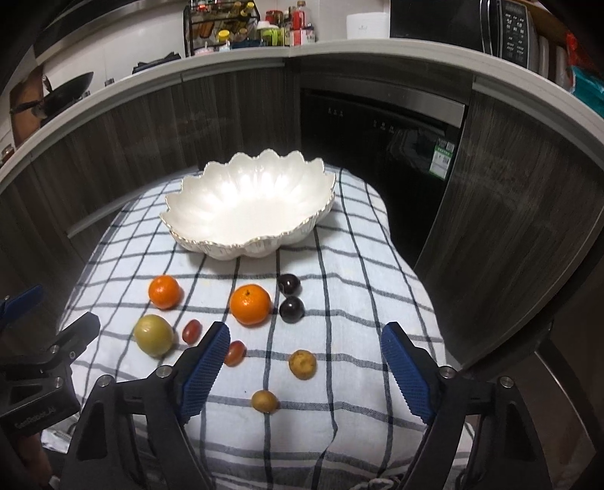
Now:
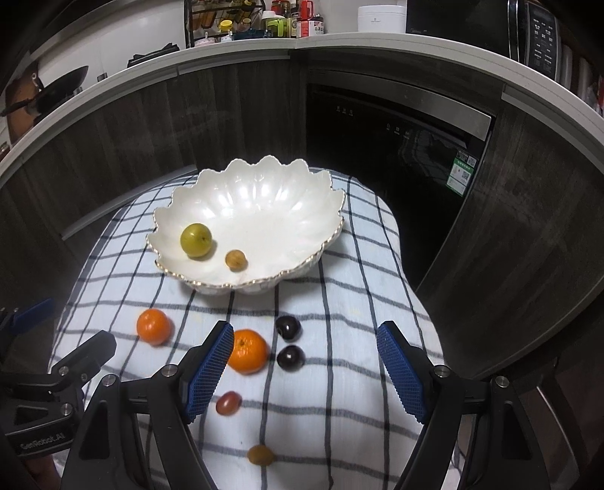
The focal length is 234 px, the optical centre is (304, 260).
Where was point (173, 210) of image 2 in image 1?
[182, 196]
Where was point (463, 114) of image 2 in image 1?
[439, 105]
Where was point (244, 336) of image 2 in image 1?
[249, 288]
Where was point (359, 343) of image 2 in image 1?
[354, 297]
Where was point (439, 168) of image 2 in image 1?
[424, 160]
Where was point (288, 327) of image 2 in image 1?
[288, 282]
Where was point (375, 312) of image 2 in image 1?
[366, 271]
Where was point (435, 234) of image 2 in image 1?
[423, 218]
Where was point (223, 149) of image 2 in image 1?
[224, 151]
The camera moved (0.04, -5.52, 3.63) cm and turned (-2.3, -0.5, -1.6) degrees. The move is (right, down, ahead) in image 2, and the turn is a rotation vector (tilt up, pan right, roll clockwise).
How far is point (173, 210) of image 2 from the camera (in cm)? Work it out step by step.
In image 1: (182, 196)
Lens distortion: too large to triangulate
Estimated depth ≈ 33.0 cm
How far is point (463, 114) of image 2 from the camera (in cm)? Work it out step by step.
In image 1: (439, 105)
Lens distortion: too large to triangulate
Estimated depth ≈ 27.8 cm
